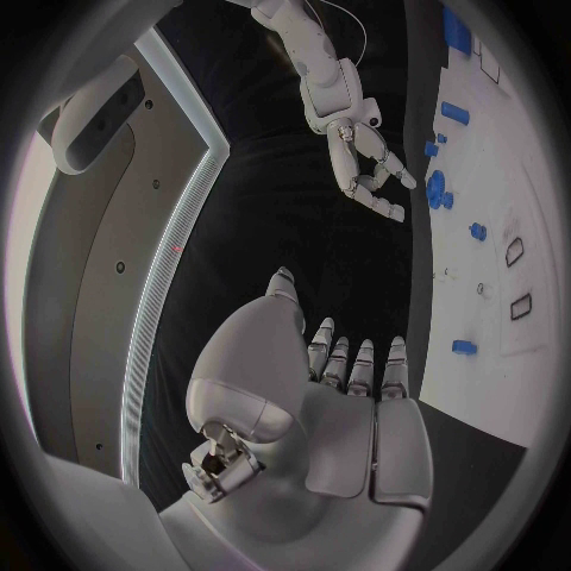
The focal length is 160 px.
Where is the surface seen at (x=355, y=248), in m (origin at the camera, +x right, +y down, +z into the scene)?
(0.280, -0.129, 0.646)

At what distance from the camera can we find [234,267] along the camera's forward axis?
34.82 inches

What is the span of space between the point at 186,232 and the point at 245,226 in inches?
27.36

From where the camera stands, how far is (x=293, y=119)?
0.992 m

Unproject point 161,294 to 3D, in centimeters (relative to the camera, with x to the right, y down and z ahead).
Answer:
(-107.8, 5.8, 110.9)

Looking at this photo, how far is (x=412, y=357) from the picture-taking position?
0.240 metres

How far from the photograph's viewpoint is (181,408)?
0.773 metres

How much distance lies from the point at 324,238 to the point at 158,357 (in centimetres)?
138.7

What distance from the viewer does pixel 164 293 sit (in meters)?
1.133

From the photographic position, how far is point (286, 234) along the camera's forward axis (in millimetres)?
802

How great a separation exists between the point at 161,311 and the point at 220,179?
107.4 cm

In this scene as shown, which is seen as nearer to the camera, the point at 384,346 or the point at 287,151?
the point at 384,346

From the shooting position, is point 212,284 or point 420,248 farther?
point 212,284

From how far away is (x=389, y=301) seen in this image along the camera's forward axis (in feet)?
1.767

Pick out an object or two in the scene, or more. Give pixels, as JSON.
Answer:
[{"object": "board", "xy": [500, 238]}]

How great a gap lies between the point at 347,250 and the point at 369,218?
16.6 cm

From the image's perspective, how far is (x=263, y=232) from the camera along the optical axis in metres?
0.867

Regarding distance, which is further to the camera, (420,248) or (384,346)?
(384,346)
